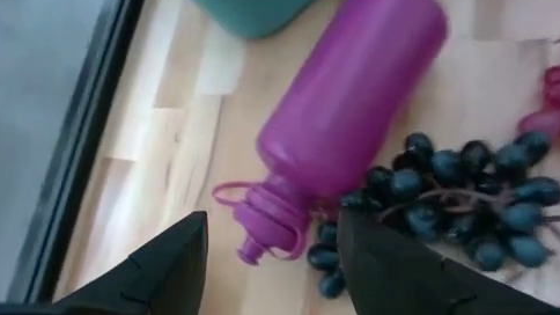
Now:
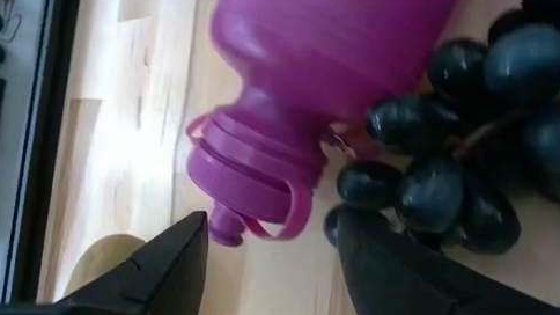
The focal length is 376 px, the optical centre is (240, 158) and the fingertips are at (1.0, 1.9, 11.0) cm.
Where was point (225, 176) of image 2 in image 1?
[260, 220]
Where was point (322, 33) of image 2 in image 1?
[320, 155]
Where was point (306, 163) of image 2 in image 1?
[303, 219]
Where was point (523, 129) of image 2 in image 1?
[404, 212]
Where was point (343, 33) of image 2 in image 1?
[332, 160]
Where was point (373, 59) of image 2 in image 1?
[344, 173]
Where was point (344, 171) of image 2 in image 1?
[322, 225]
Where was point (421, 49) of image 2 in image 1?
[363, 166]
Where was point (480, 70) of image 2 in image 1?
[389, 182]
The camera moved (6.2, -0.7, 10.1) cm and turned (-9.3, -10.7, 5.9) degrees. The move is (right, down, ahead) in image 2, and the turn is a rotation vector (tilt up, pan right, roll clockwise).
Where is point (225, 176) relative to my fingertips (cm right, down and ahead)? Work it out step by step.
Match in image 1: (260, 220)
Lens distortion: small
Without the rotation = (260, 220) rotated by (9.3, 10.7, -5.9) degrees = (335, 153)
Parallax in x = 335 − 225 = 110 px
Pixels from centre = 335 − 240 = 95 px
Depth = (focal length × move right − pixels from centre × move ahead) ÷ parallax = (376 × 6.2 − 95 × 10.1) ÷ 110 = (2331.2 − 959.5) ÷ 110 = 1371.7 ÷ 110 = 12.5 cm
Right of the camera = (x − centre x) × depth ÷ focal length = (225 − 240) × 12.5 ÷ 376 = -0.5 cm
Down from the camera = (y − centre y) × depth ÷ focal length = (176 − 158) × 12.5 ÷ 376 = 0.6 cm
From the fingertips = (right, down, depth) − fingertips = (-0.5, 0.6, 12.5) − (1.0, 1.9, 11.0) = (-1.5, -1.3, 1.5) cm
Between the fingers? no
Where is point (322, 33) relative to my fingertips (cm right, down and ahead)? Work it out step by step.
Match in image 1: (320, 155)
Lens distortion: small
Without the rotation = (320, 155) rotated by (9.3, 10.7, -5.9) degrees = (395, 78)
Parallax in x = 395 − 322 = 73 px
Pixels from centre = 395 − 240 = 155 px
Depth = (focal length × move right − pixels from centre × move ahead) ÷ parallax = (376 × 6.2 − 155 × 10.1) ÷ 73 = (2331.2 − 1565.5) ÷ 73 = 765.7 ÷ 73 = 10.5 cm
Right of the camera = (x − centre x) × depth ÷ focal length = (322 − 240) × 10.5 ÷ 376 = 2.3 cm
Down from the camera = (y − centre y) × depth ÷ focal length = (33 − 158) × 10.5 ÷ 376 = -3.5 cm
From the fingertips = (right, down, depth) − fingertips = (2.3, -3.5, 10.5) − (1.0, 1.9, 11.0) = (1.3, -5.4, -0.5) cm
Between the fingers? no
